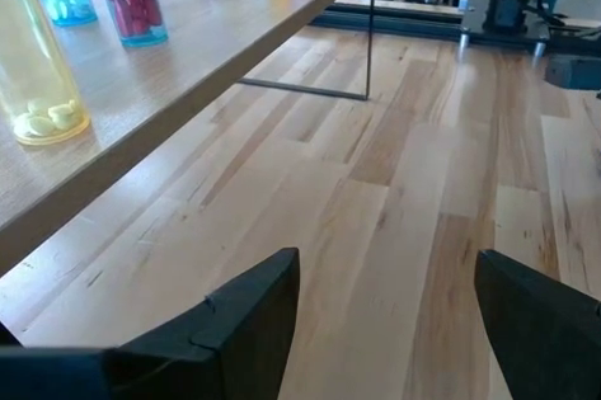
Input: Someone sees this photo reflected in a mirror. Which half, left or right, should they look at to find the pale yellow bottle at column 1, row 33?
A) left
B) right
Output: B
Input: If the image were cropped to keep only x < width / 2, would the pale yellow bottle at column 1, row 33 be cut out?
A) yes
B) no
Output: B
